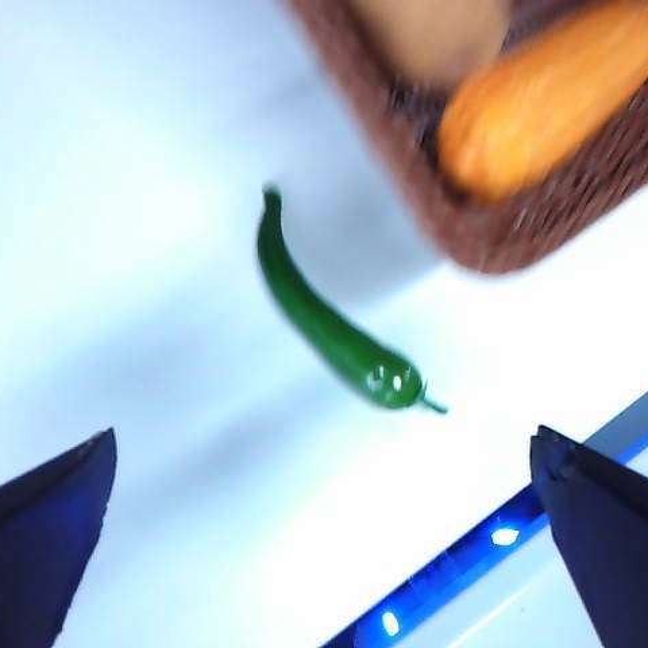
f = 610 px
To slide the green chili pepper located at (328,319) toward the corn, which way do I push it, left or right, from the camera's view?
Right.

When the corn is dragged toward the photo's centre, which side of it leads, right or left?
Left.

